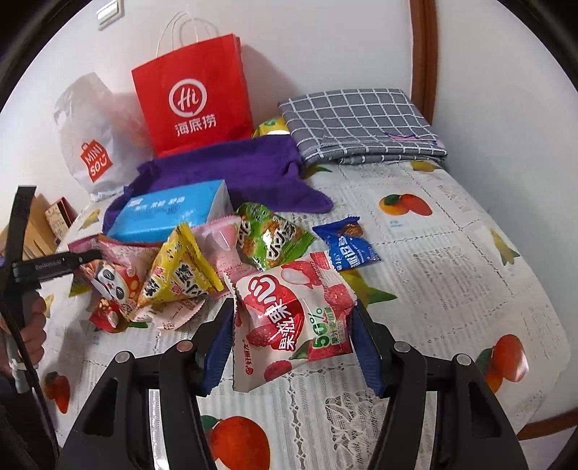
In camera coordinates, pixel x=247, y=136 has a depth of 43 cm.
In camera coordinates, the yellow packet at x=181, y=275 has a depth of 17 cm.
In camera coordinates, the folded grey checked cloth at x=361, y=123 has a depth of 41 cm.
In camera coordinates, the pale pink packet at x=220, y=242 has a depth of 20 cm.
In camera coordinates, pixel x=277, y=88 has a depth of 44 cm.
